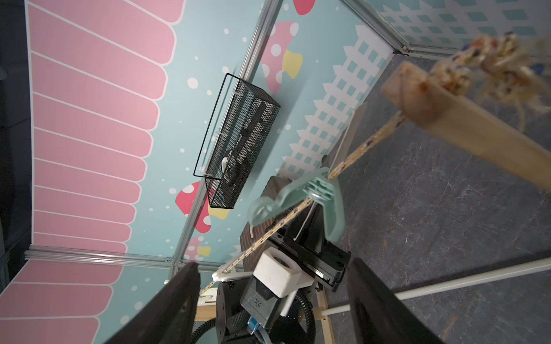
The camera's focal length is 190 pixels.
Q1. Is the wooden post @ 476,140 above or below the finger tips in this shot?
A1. above

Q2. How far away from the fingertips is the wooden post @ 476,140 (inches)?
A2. 3.9

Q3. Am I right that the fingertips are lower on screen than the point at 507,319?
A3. no

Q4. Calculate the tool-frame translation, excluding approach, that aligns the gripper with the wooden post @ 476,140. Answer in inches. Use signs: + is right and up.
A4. [3.0, 2.5]

